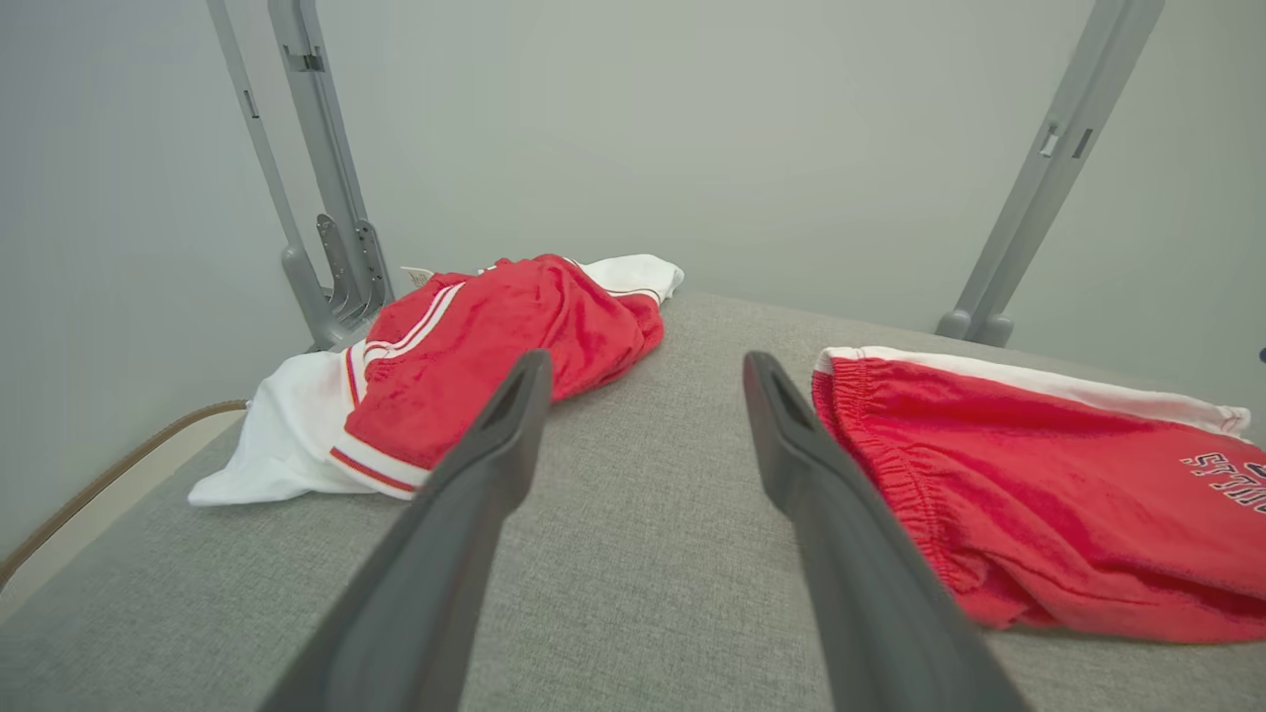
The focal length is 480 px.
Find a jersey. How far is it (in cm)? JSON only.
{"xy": [495, 337], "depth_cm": 27.7}
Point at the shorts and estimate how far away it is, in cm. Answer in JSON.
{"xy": [1039, 494], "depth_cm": 21.4}
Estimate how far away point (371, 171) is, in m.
0.71
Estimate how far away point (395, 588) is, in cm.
6.0
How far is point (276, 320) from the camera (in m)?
0.68
